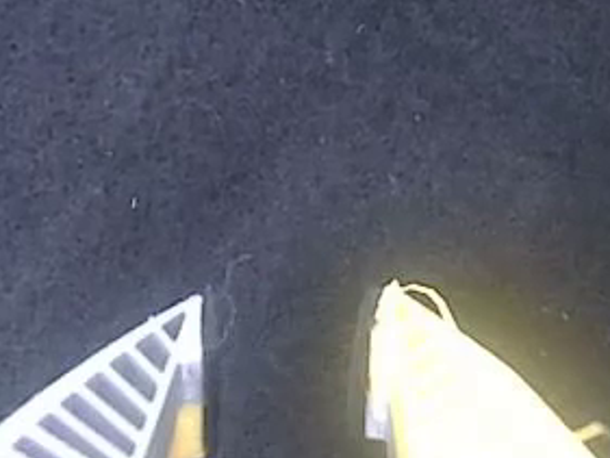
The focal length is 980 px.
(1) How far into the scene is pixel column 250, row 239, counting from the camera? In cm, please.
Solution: 15.7 centimetres
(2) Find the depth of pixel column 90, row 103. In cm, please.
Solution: 15.5 centimetres
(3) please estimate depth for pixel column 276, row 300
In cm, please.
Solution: 15.7 centimetres
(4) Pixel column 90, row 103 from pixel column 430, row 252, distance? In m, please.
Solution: 0.060 metres
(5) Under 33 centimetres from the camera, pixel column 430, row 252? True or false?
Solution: True
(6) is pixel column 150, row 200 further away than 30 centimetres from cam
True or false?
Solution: False
